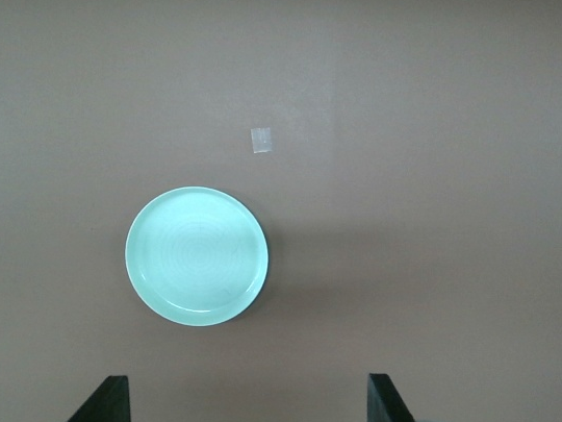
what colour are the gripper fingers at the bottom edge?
black or very dark
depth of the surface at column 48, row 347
Maybe 544 mm.
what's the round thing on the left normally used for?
it's a plate, normally used for serving or holding food.
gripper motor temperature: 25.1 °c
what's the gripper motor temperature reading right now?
25.1 °c
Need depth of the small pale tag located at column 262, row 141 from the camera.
Looks like 518 mm.
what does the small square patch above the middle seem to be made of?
clear or whitish tape, by the look of it
